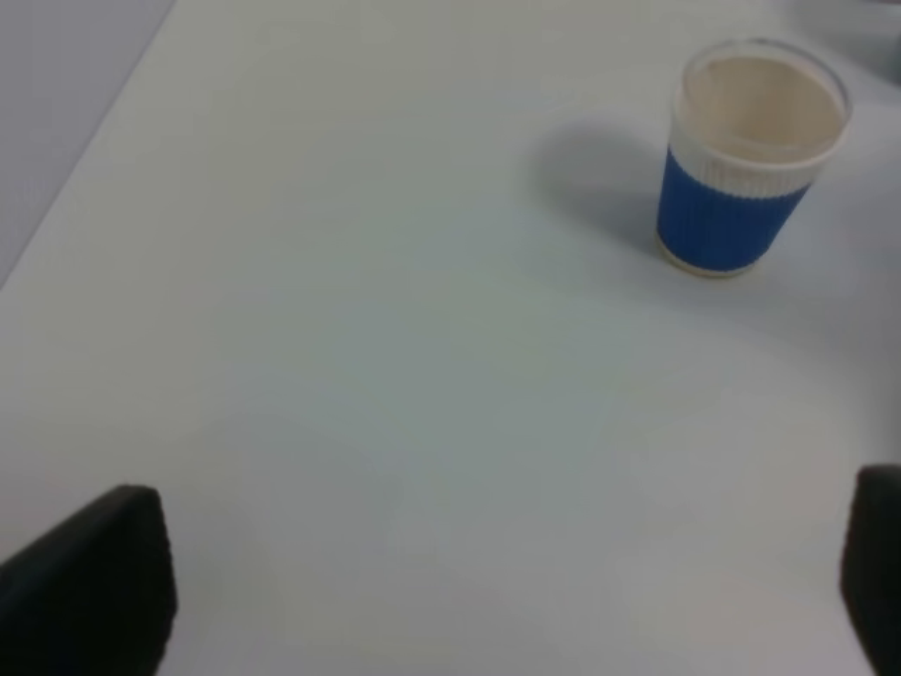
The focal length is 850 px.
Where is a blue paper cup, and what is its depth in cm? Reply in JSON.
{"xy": [746, 161], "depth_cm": 34.7}
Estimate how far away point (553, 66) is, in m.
0.510
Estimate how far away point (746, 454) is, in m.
0.374
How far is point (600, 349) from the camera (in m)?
0.405
